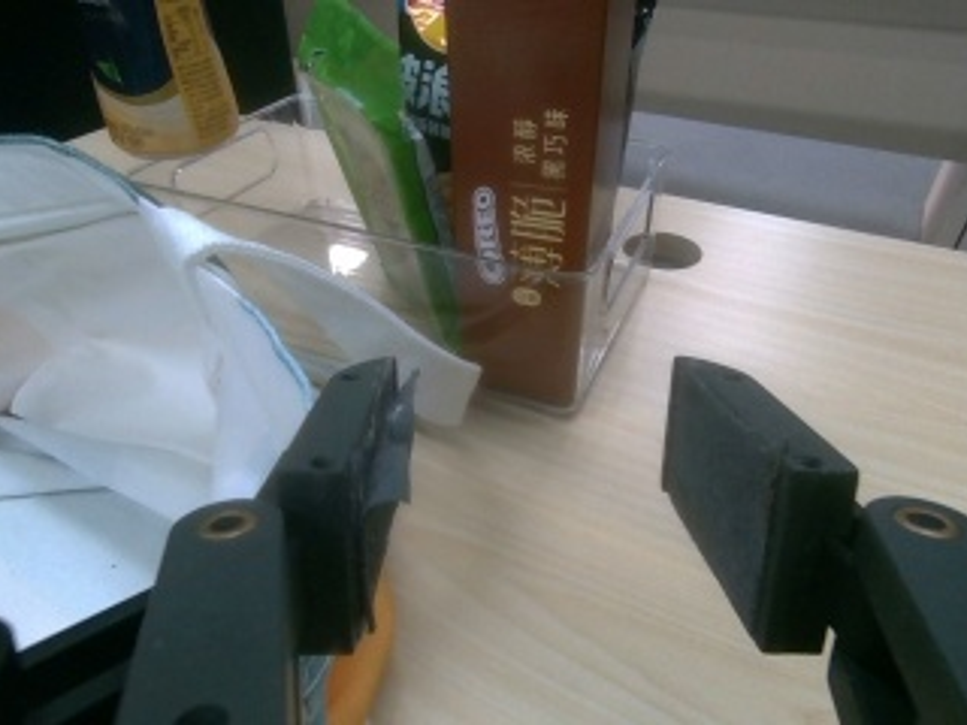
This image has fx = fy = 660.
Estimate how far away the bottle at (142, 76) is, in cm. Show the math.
Physical span ≈ 5.8 cm
Opposite edges: (94, 85), (222, 62)
Span in the image = √((222 - 94)² + (85 - 62)²) = 130 px
Depth = focal length × physical span / span in the image = 660 × 5.8 / 130 = 29.4 cm
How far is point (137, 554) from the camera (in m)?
0.247
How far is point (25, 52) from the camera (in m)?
1.150
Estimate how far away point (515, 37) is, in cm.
21.0
